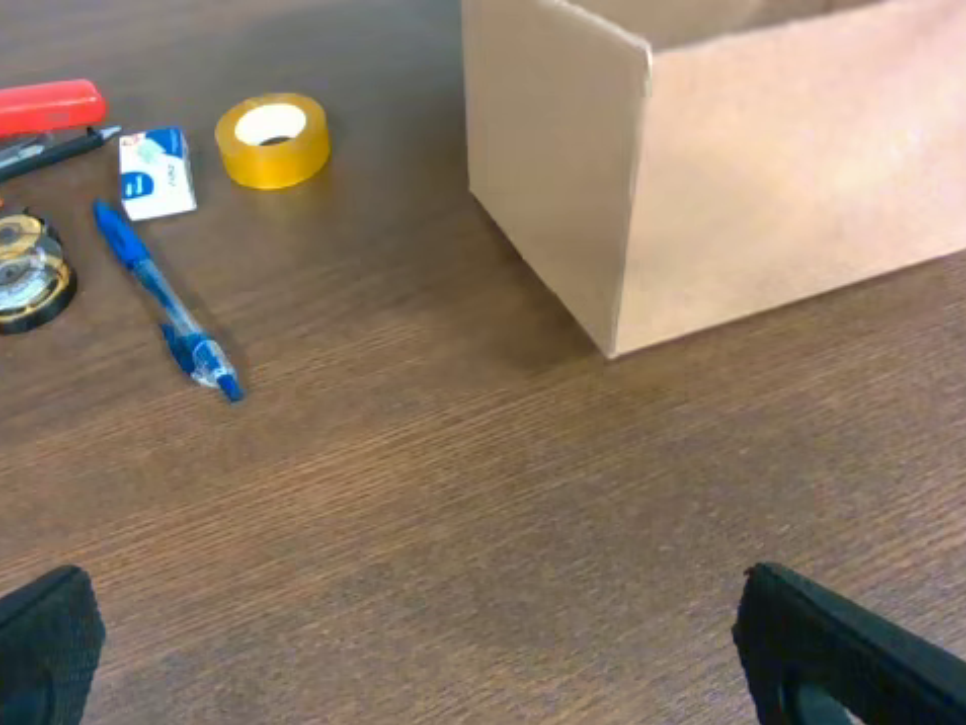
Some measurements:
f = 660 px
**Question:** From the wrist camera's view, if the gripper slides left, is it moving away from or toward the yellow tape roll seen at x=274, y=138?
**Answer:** toward

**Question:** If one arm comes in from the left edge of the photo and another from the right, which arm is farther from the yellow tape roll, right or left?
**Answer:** right

